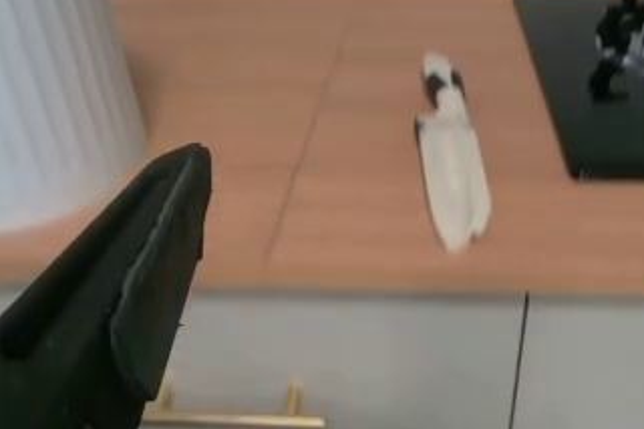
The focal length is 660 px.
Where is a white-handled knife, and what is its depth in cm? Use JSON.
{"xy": [459, 198], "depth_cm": 39.8}
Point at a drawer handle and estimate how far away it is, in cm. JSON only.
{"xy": [266, 421], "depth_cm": 46.5}
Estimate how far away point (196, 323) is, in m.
0.428
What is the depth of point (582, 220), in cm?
39.9
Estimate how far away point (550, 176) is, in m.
0.438
